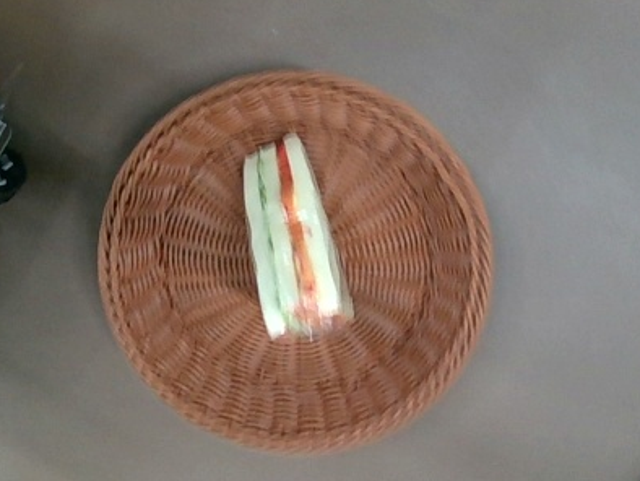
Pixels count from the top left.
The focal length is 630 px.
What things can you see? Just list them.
A wrapped sandwich, a wicker basket, and part of a dark object at the left edge.
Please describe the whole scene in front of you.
A round woven basket sits on a plain grey surface, with a layered white-bread sandwich in clear wrapping lying inside it. The sandwich has green and orange-red fillings showing between the slices. At the left edge, part of a dark object with some clear or shiny parts is just in view.
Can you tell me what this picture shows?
It shows a wrapped sandwich lying in a round reddish-brown wicker basket on a plain grey surface.
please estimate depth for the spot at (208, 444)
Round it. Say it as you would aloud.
fifty-six centimetres
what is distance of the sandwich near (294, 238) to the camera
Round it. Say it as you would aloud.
forty-two centimetres
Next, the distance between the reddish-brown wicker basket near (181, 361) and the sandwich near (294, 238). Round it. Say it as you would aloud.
seventeen centimetres
